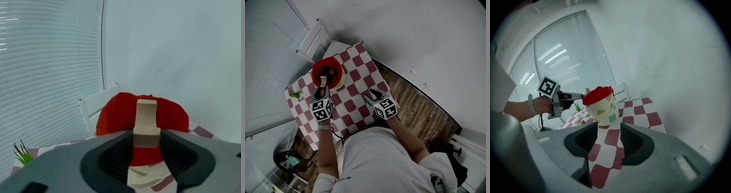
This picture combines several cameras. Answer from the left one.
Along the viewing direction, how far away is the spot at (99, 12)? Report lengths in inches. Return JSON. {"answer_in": 18.8}
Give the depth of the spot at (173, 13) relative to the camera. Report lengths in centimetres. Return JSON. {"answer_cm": 42.4}
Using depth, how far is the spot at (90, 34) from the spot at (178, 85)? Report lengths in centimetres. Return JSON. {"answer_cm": 72.7}
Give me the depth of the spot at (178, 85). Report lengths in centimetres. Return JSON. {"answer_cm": 60.2}
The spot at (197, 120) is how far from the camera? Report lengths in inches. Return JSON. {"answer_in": 23.0}
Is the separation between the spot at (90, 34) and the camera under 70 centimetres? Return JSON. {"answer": true}
